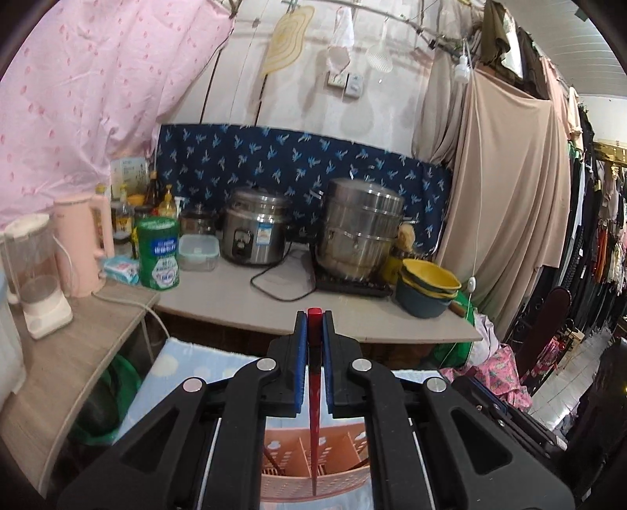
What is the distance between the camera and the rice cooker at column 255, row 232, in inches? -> about 31.0 in
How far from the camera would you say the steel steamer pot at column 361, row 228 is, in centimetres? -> about 73.1 cm
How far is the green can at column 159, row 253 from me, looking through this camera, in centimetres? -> about 53.0 cm
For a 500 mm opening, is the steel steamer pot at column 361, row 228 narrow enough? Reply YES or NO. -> YES
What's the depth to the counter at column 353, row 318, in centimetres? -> about 68.4 cm
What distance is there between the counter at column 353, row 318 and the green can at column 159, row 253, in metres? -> about 0.569 m
